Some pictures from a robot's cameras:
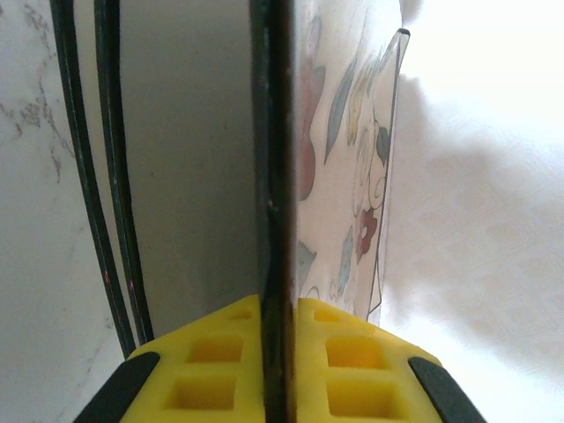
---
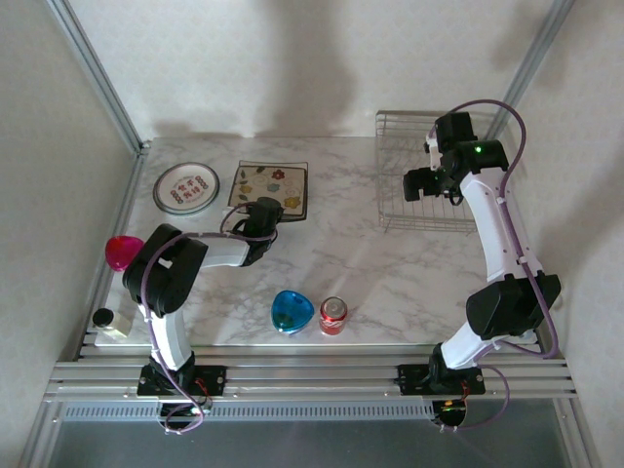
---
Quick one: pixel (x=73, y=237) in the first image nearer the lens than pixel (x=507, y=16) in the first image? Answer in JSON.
{"answer": true}
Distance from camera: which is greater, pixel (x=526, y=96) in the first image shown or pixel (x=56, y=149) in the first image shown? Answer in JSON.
{"answer": "pixel (x=526, y=96) in the first image shown"}
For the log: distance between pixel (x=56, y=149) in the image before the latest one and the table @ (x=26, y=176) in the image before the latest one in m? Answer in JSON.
{"answer_m": 0.010}
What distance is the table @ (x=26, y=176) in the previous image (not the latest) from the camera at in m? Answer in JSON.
{"answer_m": 0.087}
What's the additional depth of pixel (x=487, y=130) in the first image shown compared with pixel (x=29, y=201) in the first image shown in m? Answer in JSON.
{"answer_m": 0.247}
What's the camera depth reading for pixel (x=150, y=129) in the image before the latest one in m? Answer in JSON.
{"answer_m": 0.103}
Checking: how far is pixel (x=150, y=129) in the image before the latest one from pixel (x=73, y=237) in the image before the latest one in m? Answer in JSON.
{"answer_m": 0.039}
